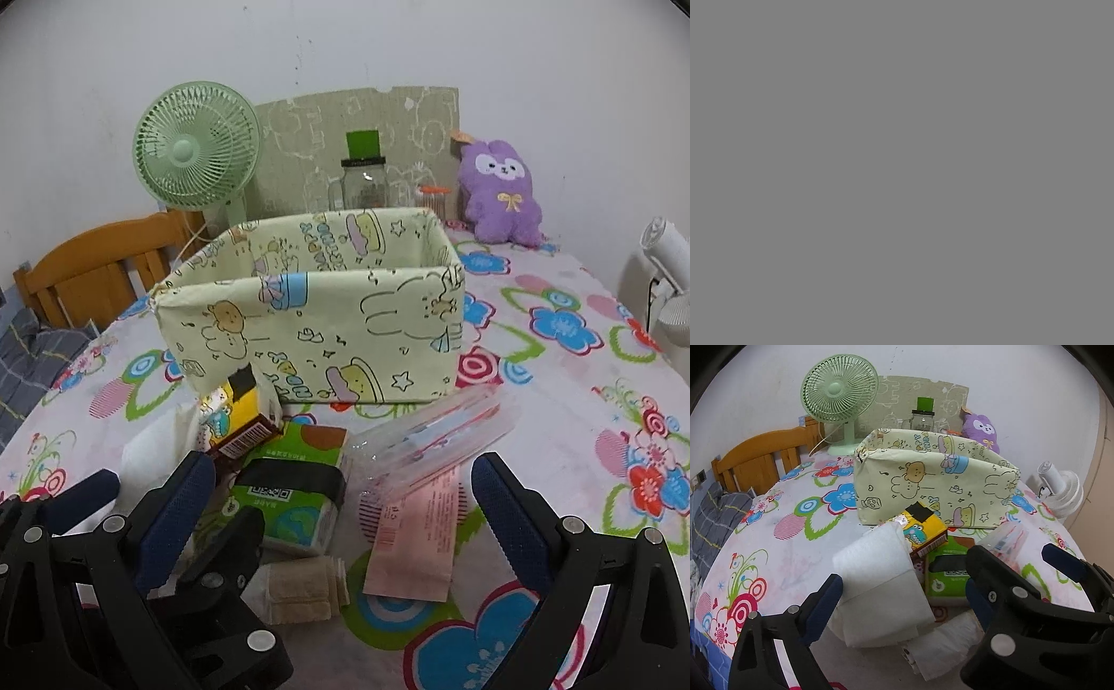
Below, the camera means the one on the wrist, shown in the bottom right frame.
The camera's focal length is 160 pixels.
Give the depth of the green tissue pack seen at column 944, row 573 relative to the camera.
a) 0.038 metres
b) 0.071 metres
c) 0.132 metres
c
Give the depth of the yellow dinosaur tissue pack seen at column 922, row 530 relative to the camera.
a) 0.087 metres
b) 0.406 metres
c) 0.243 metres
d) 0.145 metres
d
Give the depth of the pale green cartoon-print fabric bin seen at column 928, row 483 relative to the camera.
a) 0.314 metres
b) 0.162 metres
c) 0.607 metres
b
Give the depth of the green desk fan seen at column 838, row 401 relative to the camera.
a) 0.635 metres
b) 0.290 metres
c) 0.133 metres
b
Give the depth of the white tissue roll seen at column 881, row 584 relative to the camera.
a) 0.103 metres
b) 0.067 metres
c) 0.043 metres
a
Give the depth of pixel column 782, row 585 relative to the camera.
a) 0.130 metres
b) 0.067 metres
a
